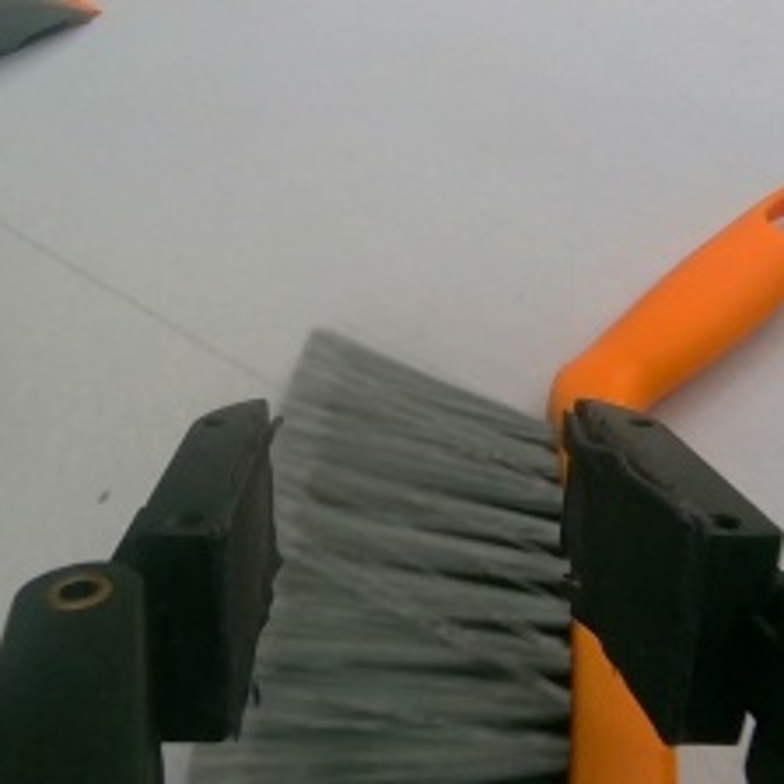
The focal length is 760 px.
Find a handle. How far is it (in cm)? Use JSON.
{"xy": [736, 278], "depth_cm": 18.3}
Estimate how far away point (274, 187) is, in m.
0.244
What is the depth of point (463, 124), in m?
0.256
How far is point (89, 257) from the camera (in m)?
0.231
